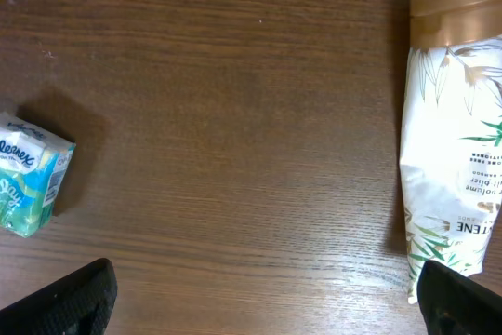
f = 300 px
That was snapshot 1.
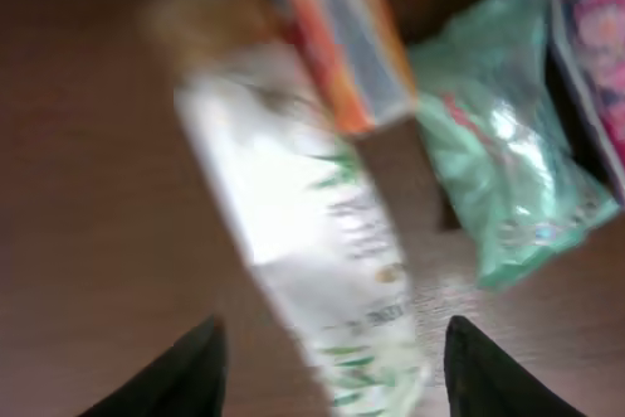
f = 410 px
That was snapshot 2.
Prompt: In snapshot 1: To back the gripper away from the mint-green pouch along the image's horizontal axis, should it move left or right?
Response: right

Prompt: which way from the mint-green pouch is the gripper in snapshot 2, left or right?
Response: left

